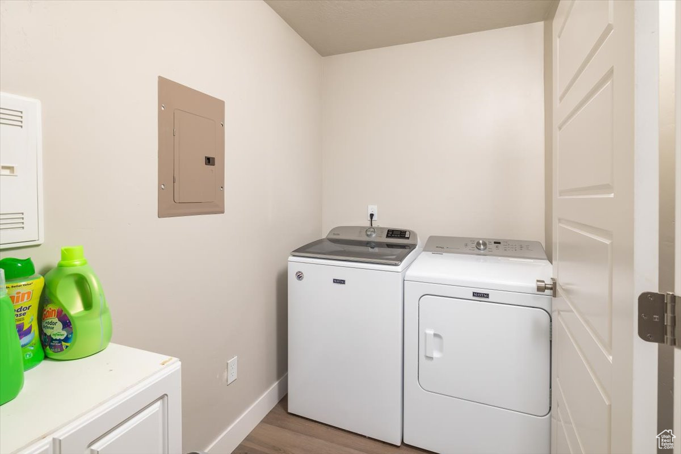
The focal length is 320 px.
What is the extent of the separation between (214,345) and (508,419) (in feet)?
4.70

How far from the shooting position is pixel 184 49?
1.34 m

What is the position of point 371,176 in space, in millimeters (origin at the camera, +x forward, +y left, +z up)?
(2494, -242, 386)

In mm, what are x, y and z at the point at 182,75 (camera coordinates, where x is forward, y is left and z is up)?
(1339, 652, 626)

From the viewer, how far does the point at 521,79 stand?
6.89 ft

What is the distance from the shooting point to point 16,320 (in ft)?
2.40

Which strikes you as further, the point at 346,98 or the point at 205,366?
the point at 346,98

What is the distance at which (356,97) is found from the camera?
8.23 feet

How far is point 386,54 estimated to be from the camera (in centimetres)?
241

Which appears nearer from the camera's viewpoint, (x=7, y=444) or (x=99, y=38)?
(x=7, y=444)

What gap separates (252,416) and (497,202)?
2.02 metres

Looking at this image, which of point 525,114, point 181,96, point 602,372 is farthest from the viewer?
point 525,114

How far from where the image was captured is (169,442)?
2.41 feet

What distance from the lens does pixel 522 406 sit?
4.91 ft

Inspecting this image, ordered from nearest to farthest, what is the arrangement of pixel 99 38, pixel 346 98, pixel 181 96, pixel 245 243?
pixel 99 38, pixel 181 96, pixel 245 243, pixel 346 98

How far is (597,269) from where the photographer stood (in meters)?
0.80

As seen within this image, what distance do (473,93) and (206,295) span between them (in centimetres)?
208

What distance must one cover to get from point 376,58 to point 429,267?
1642 millimetres

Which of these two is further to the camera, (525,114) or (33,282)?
(525,114)

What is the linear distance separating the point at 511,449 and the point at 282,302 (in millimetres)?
1442

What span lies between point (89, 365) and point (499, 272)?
5.42 ft

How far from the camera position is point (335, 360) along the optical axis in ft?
5.99

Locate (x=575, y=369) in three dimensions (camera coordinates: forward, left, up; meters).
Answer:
(1.01, -0.73, -0.44)
